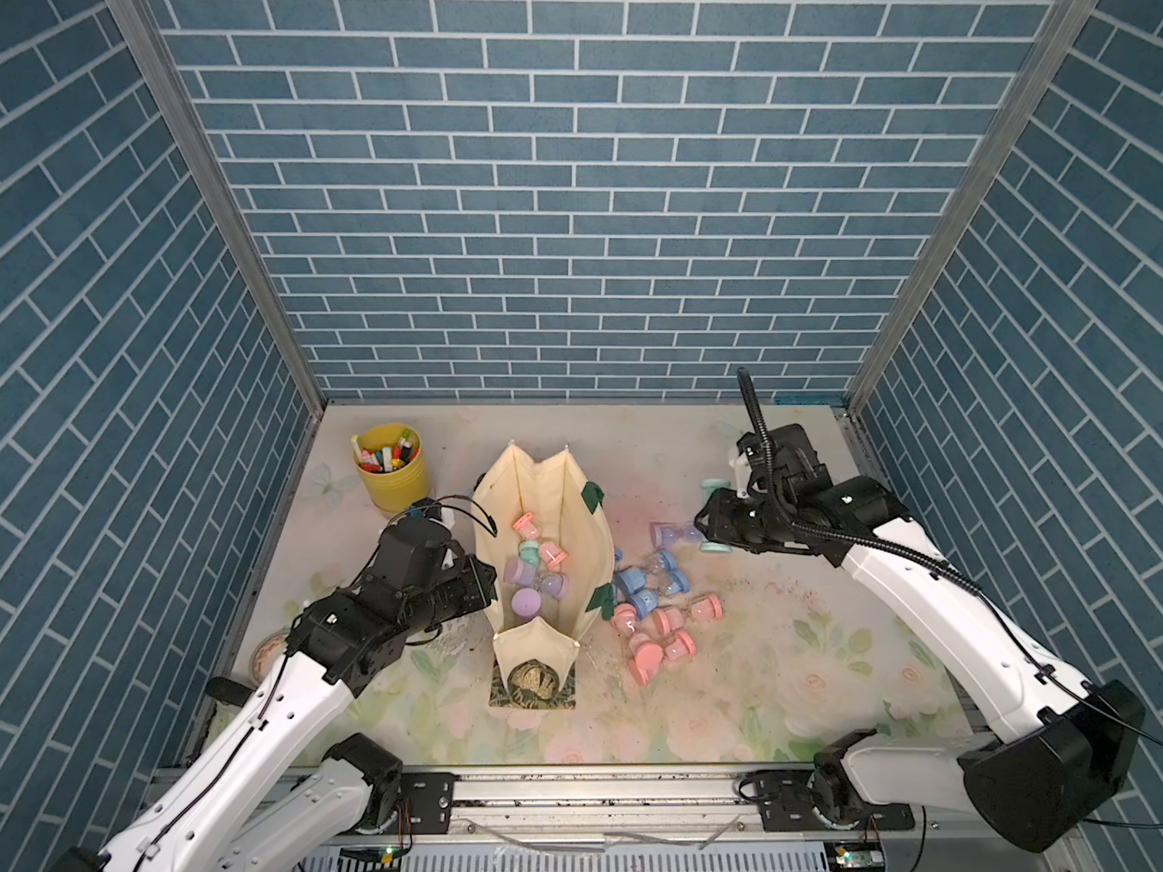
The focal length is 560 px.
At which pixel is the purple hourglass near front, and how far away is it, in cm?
(554, 583), 91.4 cm
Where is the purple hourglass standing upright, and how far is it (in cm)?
(526, 602), 83.1 cm
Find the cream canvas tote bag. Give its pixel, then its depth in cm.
(547, 537), 100.3 cm
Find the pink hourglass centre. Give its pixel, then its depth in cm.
(553, 556), 93.6 cm
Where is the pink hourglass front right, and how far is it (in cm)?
(710, 605), 90.2 cm
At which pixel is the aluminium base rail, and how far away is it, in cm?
(521, 834), 73.6 cm
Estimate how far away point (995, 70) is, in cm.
79.2
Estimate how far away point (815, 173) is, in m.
0.897
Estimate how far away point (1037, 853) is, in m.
0.418
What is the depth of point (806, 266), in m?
1.023
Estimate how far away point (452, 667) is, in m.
0.873
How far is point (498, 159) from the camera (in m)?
0.877
